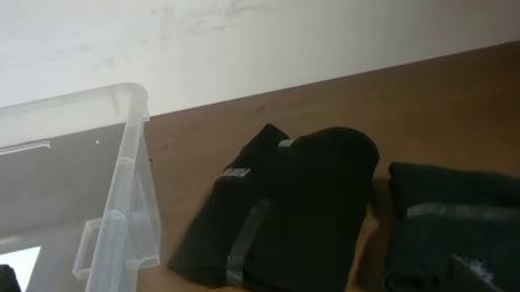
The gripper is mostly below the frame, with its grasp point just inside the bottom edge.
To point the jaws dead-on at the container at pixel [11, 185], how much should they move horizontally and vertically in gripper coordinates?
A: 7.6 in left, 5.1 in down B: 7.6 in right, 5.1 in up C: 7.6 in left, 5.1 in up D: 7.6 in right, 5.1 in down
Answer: A
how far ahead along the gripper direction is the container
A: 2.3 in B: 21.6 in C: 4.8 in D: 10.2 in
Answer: D
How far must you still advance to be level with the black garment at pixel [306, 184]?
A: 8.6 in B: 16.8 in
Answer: A
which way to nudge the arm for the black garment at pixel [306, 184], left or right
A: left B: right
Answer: B
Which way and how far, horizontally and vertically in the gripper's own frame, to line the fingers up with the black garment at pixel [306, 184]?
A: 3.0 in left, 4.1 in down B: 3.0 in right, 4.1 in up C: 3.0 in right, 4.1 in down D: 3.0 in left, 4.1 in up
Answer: C
